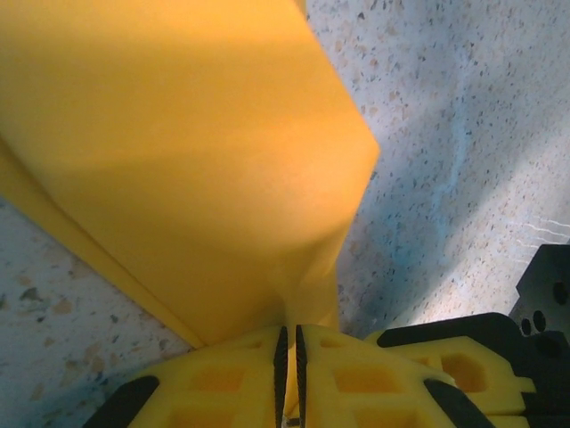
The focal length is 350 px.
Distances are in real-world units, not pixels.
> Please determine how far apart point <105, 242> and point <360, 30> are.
About 74 millimeters.
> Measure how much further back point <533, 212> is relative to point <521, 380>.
About 171 millimeters.
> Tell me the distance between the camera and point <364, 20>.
About 84 millimeters.
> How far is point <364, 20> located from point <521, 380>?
About 97 millimeters.
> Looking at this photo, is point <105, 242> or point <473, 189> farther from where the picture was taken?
Point <473, 189>.
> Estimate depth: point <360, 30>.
About 84 millimeters.
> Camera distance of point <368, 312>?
About 125 millimeters.
